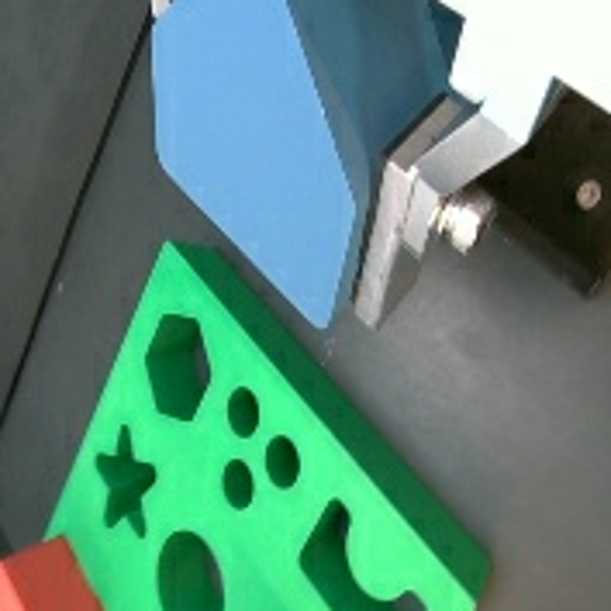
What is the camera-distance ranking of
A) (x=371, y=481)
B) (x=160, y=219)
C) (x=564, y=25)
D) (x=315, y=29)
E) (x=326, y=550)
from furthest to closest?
(x=160, y=219)
(x=326, y=550)
(x=371, y=481)
(x=315, y=29)
(x=564, y=25)

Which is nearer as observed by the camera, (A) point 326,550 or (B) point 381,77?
(B) point 381,77

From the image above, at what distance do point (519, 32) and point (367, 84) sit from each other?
5.5 centimetres

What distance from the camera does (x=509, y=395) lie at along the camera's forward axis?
297 millimetres

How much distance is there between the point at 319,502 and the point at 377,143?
0.197 m

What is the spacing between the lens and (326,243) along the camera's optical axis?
12.6 cm

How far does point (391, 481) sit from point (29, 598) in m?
0.237

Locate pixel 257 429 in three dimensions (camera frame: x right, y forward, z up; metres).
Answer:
(-0.028, 0.307, -0.053)

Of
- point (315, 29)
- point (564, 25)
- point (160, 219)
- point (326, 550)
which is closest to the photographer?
point (564, 25)

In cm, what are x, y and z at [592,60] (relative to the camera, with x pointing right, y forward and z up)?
(3.3, 6.6, 2.1)

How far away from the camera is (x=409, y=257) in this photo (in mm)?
130

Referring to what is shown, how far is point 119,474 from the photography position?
372mm

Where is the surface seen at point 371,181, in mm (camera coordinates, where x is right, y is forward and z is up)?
(14, 121, 21)

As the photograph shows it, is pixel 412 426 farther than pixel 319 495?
Yes

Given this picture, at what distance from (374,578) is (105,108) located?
32.4 centimetres

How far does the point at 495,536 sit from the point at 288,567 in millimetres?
111

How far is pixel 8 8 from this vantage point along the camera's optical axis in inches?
14.65

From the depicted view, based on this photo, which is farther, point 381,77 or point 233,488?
point 233,488

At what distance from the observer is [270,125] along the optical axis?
0.406 feet

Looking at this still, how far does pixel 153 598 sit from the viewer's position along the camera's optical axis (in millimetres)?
340

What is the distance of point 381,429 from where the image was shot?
1.074 ft

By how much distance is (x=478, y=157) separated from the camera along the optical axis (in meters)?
0.104

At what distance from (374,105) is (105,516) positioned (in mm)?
317
